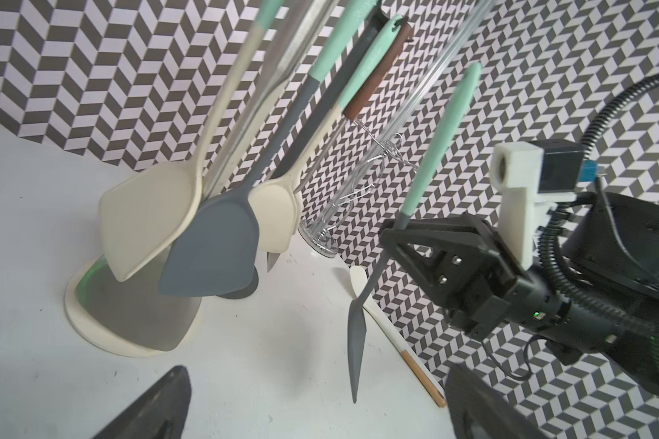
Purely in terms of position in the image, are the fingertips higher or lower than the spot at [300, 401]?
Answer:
Higher.
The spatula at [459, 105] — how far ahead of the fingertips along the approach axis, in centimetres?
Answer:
13.8 cm.
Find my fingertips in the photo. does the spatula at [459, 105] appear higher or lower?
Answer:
Higher.
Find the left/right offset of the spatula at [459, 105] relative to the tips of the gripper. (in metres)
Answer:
0.108 m to the right.
